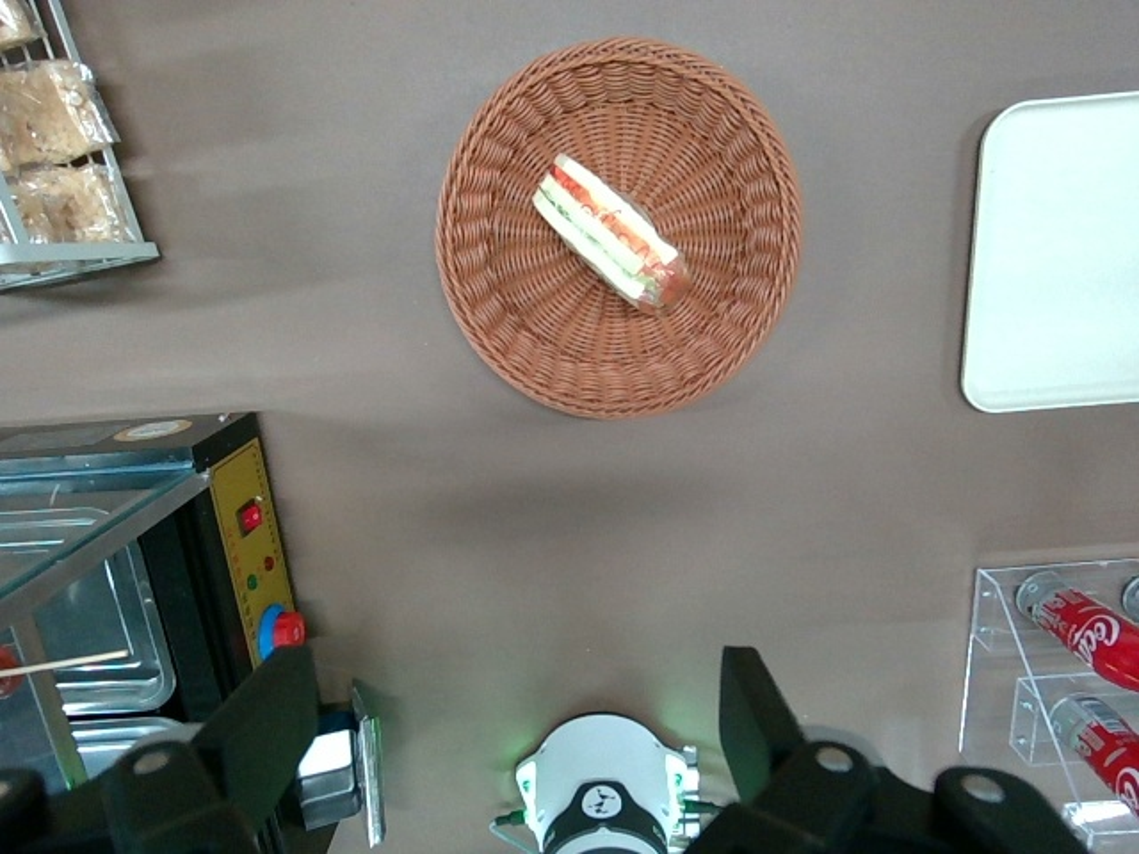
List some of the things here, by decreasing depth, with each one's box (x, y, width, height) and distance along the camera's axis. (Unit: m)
1. clear acrylic rack: [959, 560, 180, 294]; 0.730 m
2. white tray: [961, 93, 178, 318]; 0.614 m
3. brown wicker basket: [436, 39, 365, 379]; 0.566 m
4. packaged bread: [11, 164, 128, 78]; 0.560 m
5. packaged bread: [0, 59, 116, 114]; 0.537 m
6. packaged bread: [532, 155, 159, 158]; 0.509 m
7. gray metal rack: [0, 0, 160, 292]; 0.459 m

